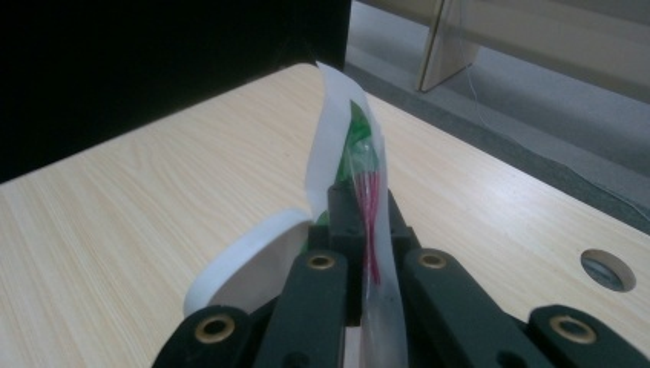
[request] Is the camera closer to the spot at pixel (92,174) than to the spot at pixel (503,290)?
[reply] no
[request] Identify the one closer to the camera: the spot at pixel (342,232) or the spot at pixel (440,77).
[reply] The spot at pixel (342,232), by the look of it.
[request] How far does the camera sit from the spot at pixel (385,54)?
[reply] Depth: 2.108 meters.
[request] camera to the spot at pixel (512,66) longer than camera to the spot at pixel (71,80)?
[reply] yes
[request] How far does the spot at pixel (92,174) sit from the spot at pixel (342,232)?
[reply] Best guess: 0.432 meters.
[request] Estimate the true distance between the spot at pixel (385,54) and the spot at pixel (440,77).
[reply] That's roughly 0.445 meters.
